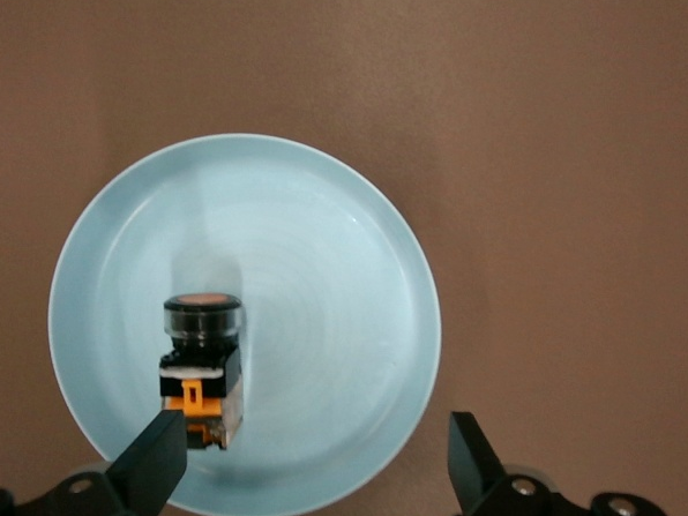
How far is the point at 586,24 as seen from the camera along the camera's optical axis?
0.215 meters

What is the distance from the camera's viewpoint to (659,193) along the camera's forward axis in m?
0.220

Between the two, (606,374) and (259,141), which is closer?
(259,141)

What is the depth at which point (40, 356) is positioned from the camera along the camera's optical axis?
0.762 feet

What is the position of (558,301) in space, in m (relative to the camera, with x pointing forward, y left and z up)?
(0.225, -0.109, -0.022)

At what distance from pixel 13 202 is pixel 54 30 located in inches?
3.44

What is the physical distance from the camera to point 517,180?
0.221 m

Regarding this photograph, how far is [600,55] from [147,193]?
229 mm

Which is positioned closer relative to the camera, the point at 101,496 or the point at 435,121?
the point at 101,496

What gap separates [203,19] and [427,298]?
17.3 cm

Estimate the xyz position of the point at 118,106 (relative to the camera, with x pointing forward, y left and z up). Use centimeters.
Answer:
(22.2, 11.2, 7.5)

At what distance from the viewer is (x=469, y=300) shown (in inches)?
8.90

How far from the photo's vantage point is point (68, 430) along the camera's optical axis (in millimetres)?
235

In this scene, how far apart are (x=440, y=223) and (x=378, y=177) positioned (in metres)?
0.039

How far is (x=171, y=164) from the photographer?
21.0cm

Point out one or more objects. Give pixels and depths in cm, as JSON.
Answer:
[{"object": "switch", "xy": [202, 356], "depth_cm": 19.5}, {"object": "plate", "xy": [318, 274], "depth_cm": 22.4}]

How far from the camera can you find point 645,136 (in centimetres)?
21.8

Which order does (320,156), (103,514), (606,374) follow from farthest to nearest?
1. (606,374)
2. (320,156)
3. (103,514)
